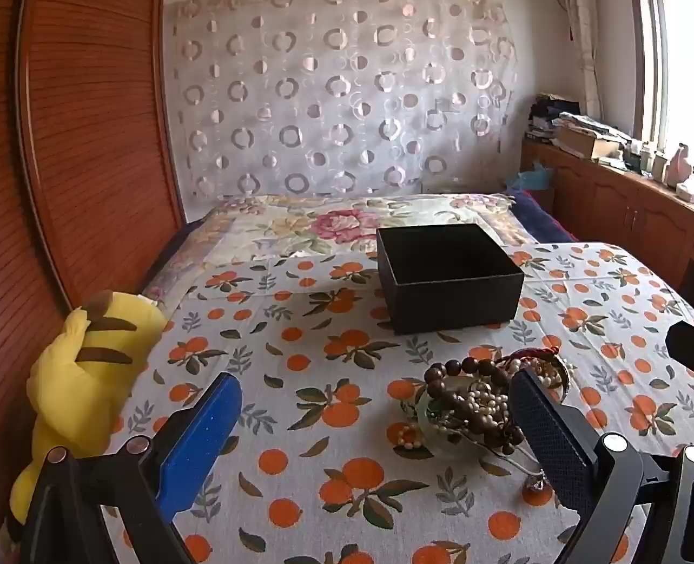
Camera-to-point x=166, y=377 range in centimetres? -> 27.7 centimetres
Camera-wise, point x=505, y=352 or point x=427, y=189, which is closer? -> point x=505, y=352
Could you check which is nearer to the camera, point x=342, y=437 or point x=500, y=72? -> point x=342, y=437
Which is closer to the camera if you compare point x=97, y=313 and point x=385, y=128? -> point x=97, y=313
